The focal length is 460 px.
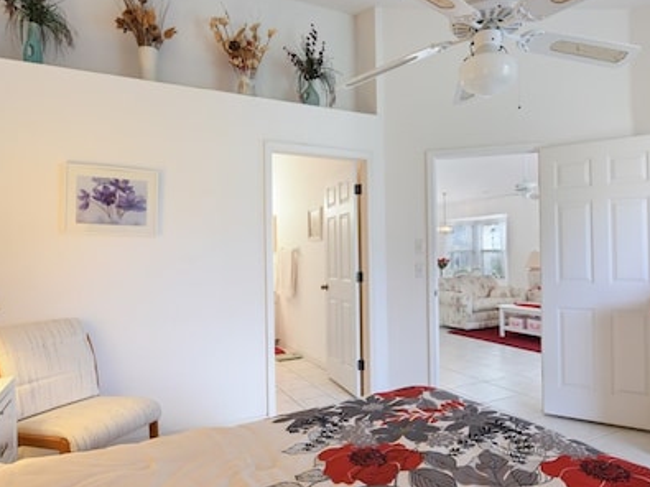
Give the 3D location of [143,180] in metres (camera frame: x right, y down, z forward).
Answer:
(-1.08, -0.38, 2.88)

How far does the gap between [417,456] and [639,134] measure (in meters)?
3.08

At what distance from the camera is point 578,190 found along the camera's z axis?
3.16 metres

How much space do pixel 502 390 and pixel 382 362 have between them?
1.25 meters

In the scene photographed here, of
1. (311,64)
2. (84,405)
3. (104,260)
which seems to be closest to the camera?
(84,405)

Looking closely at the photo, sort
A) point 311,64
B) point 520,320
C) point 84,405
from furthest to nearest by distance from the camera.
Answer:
1. point 520,320
2. point 311,64
3. point 84,405

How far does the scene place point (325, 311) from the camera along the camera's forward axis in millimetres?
4827

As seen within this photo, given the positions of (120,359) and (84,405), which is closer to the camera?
(84,405)

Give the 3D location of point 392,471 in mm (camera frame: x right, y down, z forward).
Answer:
(179, 599, 1179)

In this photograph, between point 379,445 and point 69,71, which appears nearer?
point 379,445

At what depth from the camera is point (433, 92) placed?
3.59m

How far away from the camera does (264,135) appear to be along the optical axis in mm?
3242

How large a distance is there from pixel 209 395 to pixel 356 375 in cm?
124

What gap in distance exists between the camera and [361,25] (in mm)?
3781

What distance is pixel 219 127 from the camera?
10.2 feet

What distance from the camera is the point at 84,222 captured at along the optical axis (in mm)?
2743

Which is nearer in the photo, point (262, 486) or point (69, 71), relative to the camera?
point (262, 486)

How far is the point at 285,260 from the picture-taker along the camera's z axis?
6.03 metres

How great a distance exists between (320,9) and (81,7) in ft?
5.46

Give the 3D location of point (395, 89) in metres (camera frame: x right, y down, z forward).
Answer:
(0.57, -1.21, 3.65)

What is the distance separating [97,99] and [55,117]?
247 millimetres

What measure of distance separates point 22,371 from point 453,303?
6.09 meters

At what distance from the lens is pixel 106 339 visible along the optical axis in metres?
2.79
